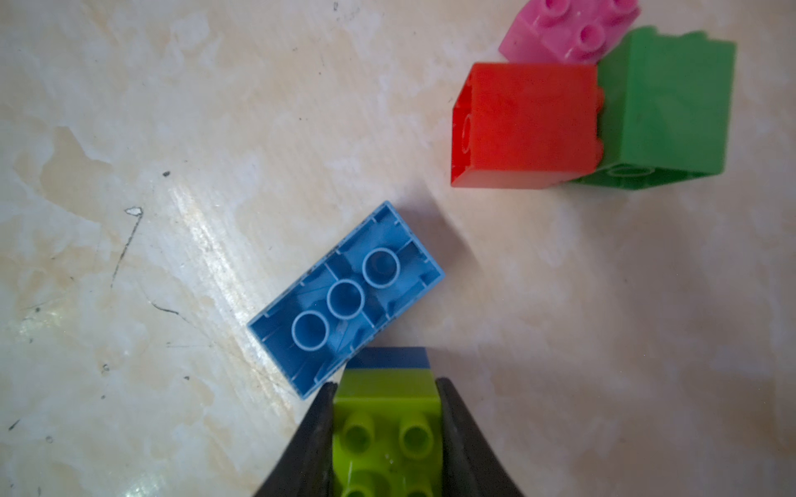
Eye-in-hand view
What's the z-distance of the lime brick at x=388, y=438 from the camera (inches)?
From the viewpoint of this photo, the lime brick at x=388, y=438 is 3.1 in away.
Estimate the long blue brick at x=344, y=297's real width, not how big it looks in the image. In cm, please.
The span of the long blue brick at x=344, y=297 from edge to edge is 3.0 cm.
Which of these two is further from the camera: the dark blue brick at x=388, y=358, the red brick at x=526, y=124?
Measured from the camera, the farther of the dark blue brick at x=388, y=358 and the red brick at x=526, y=124 is the dark blue brick.
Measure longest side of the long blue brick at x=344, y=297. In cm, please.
The estimated length of the long blue brick at x=344, y=297 is 6.3 cm.
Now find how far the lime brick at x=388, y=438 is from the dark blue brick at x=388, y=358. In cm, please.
The direct distance between the dark blue brick at x=388, y=358 and the lime brick at x=388, y=438 works out to 3.1 cm.
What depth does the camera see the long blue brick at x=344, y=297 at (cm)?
Along the camera's viewing axis, the long blue brick at x=344, y=297 is 9.7 cm out.
